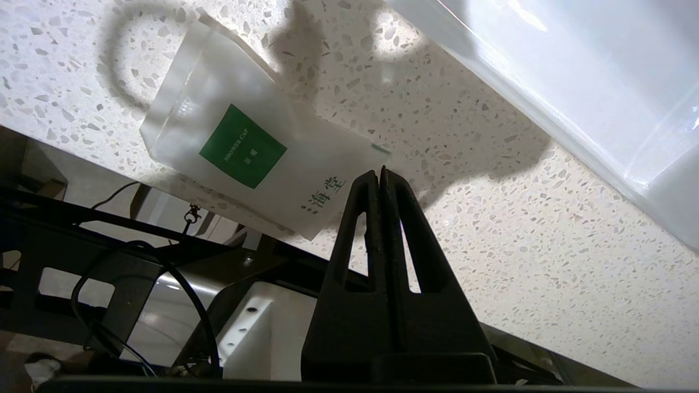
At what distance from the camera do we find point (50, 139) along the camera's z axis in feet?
0.517

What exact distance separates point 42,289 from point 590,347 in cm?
48.9

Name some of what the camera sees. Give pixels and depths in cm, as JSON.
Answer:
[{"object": "sachet", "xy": [240, 158], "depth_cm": 15.3}]

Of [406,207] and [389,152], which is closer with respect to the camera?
[406,207]

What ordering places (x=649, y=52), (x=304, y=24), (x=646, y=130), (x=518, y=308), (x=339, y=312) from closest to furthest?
(x=339, y=312) < (x=304, y=24) < (x=518, y=308) < (x=649, y=52) < (x=646, y=130)

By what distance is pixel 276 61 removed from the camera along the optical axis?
0.148m

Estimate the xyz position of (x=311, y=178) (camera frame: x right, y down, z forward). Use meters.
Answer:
(-0.017, -0.011, 0.159)

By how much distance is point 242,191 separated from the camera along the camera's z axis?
0.163 metres

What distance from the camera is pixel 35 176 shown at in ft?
3.522

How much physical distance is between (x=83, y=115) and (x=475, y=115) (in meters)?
0.177

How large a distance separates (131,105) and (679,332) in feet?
1.481

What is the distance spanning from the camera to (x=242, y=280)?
0.342 m

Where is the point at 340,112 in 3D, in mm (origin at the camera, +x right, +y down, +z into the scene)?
(-4, -41, 163)

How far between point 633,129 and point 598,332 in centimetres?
19.5

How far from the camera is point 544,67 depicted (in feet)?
0.986

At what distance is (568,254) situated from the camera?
238mm

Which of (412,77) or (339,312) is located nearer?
(339,312)

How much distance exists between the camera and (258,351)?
1.106 feet
